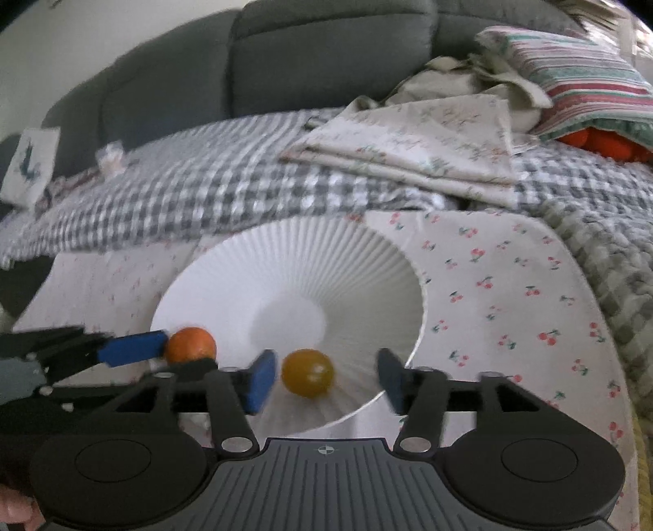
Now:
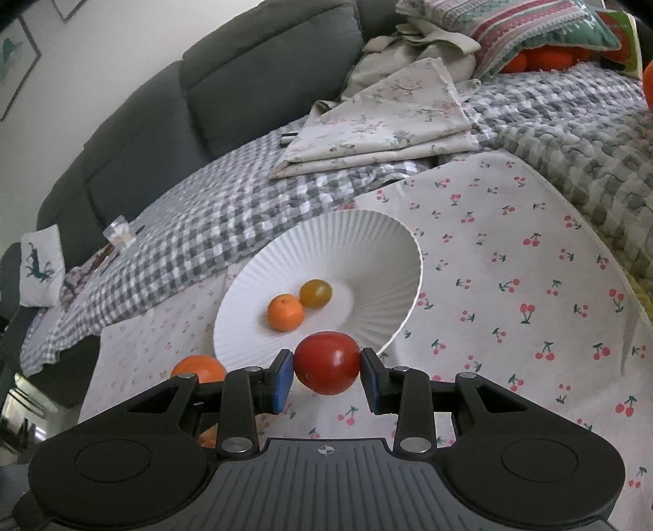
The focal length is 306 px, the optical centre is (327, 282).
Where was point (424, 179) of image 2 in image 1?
[449, 219]
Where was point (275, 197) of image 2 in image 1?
[279, 178]
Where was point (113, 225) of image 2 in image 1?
[109, 147]
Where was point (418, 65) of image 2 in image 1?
[481, 98]
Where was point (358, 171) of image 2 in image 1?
[379, 183]
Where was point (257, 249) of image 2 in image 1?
[239, 229]
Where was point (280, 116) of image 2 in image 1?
[317, 98]
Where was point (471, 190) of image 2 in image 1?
[498, 252]
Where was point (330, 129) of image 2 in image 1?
[364, 129]
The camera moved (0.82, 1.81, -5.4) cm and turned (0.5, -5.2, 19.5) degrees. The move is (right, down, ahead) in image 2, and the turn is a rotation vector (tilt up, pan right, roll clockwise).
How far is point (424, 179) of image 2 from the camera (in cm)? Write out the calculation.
Match in image 1: (449, 219)
Lens distortion: too large to triangulate
Estimated depth ≈ 34.0 cm
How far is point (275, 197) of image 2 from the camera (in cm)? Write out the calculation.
Match in image 1: (279, 178)
Lens distortion: small
Without the rotation = (279, 178) rotated by (-0.5, 5.2, -19.5) degrees = (276, 199)
Parallax in y = 199 − 197 = 2 px, too small to triangulate
Estimated depth ≈ 43.9 cm
